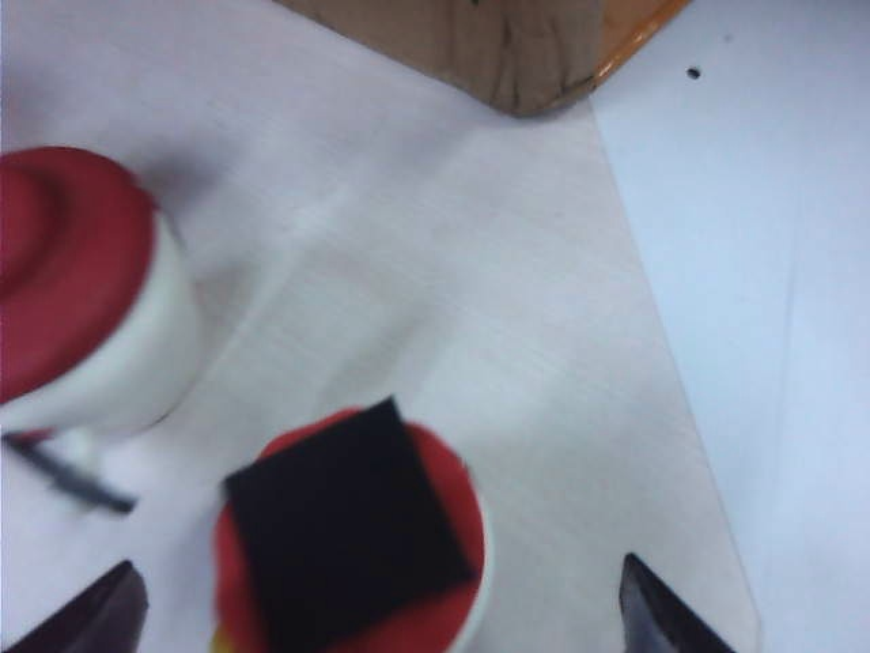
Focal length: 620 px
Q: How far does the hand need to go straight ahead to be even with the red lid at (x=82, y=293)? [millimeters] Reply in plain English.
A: The approach depth from the fingertips to the red lid at (x=82, y=293) is about 46 millimeters.
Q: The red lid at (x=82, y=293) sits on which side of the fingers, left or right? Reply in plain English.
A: With respect to the fingers, the red lid at (x=82, y=293) is located on the left.
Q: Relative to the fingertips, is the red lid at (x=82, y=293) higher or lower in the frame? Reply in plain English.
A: The red lid at (x=82, y=293) is higher in the frame.
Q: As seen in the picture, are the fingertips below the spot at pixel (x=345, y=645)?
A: No.
